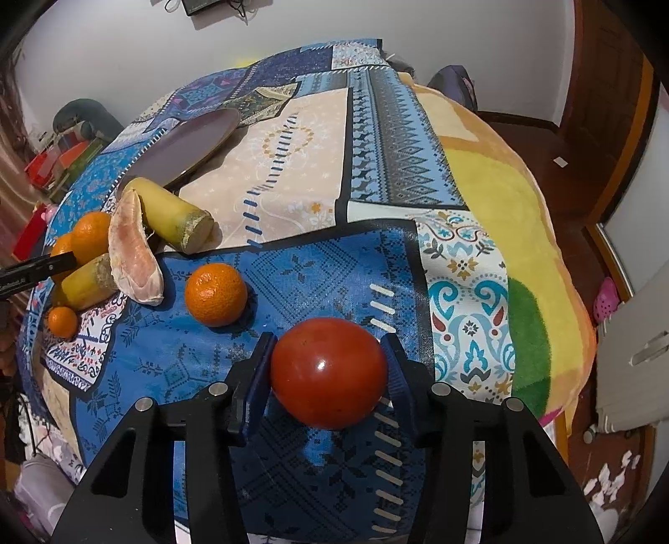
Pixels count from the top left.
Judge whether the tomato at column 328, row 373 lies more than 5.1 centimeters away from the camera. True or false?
True
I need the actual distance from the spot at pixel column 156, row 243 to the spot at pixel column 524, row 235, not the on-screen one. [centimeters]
About 30.2 centimeters, straight-line.
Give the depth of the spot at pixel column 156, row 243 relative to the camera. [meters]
Looks like 0.182 meters.
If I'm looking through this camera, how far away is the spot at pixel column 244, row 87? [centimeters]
Roughly 42.5 centimeters from the viewpoint.
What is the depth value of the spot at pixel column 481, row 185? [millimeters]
Estimated at 178 millimeters.
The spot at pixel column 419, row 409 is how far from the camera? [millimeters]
Roughly 68 millimeters.
